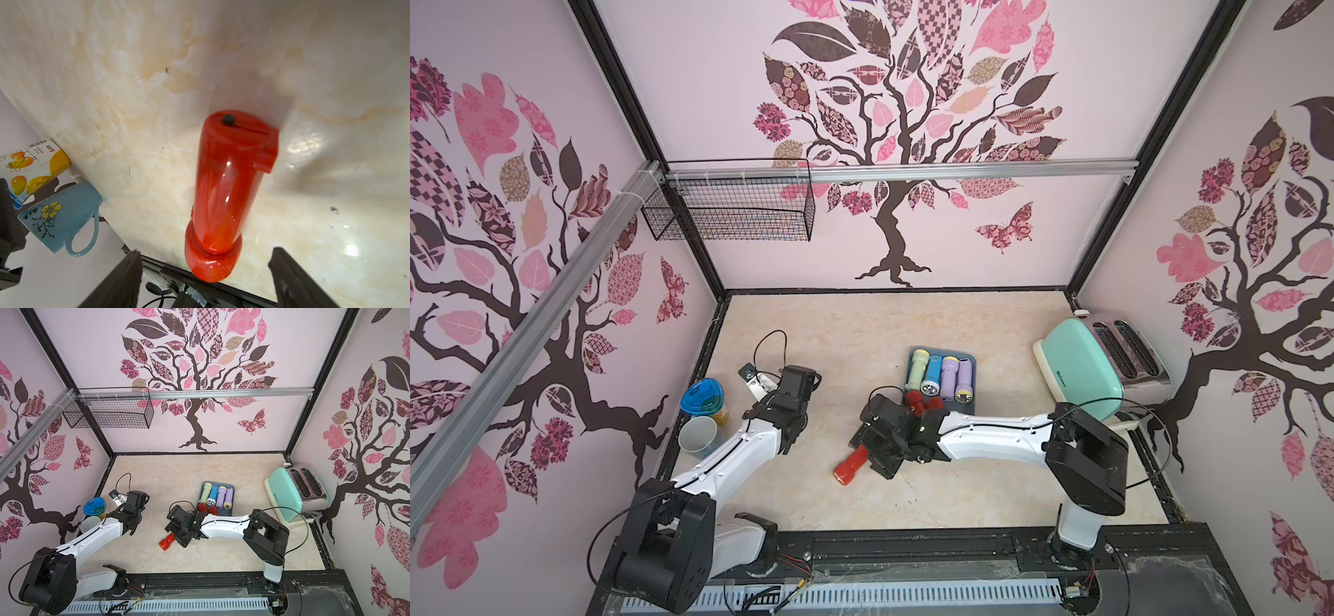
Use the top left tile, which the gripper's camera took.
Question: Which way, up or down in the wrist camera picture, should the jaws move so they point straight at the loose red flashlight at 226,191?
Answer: up

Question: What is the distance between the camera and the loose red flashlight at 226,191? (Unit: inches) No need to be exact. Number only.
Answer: 3

